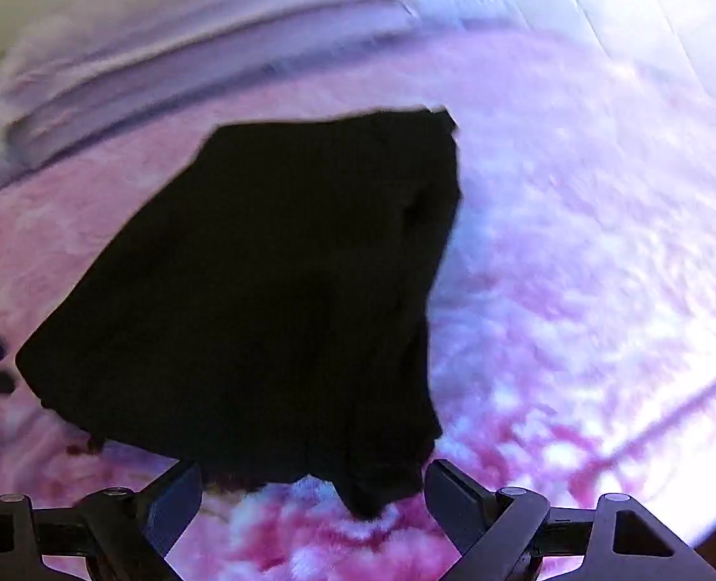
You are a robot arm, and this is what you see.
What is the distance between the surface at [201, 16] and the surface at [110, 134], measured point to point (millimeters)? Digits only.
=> 254
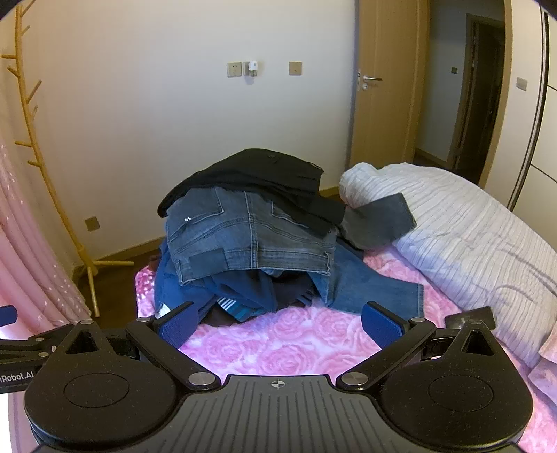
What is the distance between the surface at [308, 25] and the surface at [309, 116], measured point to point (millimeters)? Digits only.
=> 656
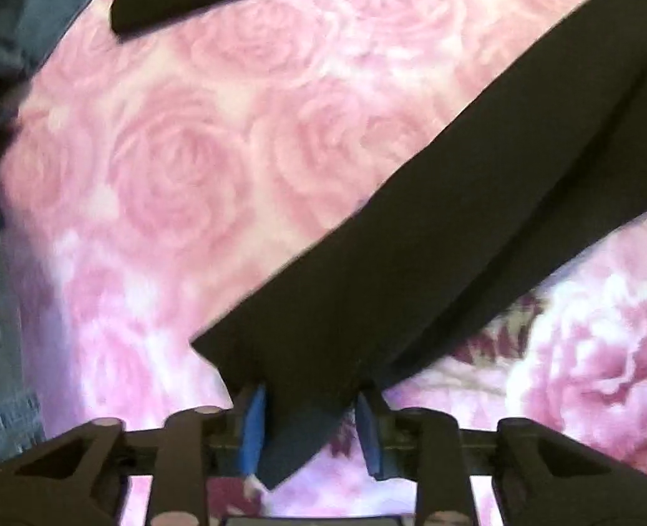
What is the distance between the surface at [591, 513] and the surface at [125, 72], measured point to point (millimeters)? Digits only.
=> 366
